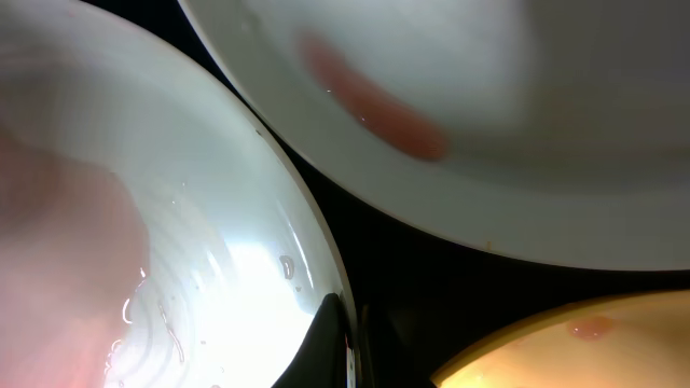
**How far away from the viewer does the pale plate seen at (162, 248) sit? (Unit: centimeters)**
About 10.5 centimeters

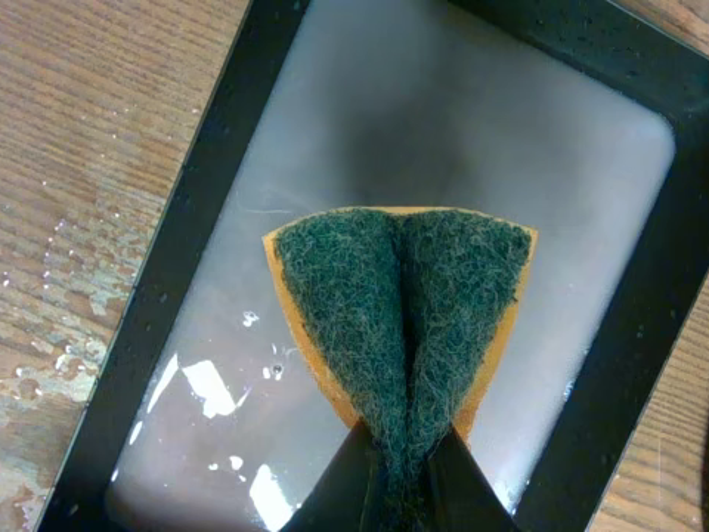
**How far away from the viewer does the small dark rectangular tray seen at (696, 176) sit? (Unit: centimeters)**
About 18.5 centimeters

